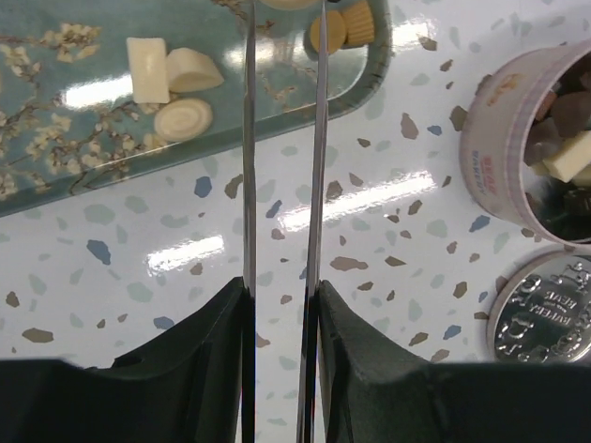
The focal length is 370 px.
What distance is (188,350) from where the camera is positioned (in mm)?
77

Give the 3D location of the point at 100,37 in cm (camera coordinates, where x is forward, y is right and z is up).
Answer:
(22.2, -11.8, 11.2)

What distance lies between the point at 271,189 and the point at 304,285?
0.274 ft

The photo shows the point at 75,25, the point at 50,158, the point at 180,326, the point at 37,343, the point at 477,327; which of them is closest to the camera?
the point at 180,326

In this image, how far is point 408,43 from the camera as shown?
25.3 centimetres

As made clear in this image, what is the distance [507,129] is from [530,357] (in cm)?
24.2

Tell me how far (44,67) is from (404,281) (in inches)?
11.64

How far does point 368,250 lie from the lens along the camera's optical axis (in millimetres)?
293

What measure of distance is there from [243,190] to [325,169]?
0.062m

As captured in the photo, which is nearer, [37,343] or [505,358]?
[37,343]

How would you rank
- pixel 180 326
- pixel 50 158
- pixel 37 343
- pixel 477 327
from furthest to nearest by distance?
pixel 477 327
pixel 37 343
pixel 50 158
pixel 180 326

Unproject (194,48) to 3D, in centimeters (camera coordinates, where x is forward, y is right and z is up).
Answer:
(23.1, -6.4, 10.9)

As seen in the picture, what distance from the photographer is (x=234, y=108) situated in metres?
0.245

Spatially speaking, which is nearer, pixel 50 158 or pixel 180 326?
pixel 180 326

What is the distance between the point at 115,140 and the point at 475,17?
0.261 m

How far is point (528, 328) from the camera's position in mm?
335

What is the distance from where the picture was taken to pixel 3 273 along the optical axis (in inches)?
10.28

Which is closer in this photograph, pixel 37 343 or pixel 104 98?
pixel 104 98

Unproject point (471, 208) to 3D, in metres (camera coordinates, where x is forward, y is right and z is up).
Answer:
(0.295, 0.143, 0.010)

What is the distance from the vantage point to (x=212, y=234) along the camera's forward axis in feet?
0.895

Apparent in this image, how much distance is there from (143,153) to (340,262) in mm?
165

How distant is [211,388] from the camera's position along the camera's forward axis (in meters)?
0.074

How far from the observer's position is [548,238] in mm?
242
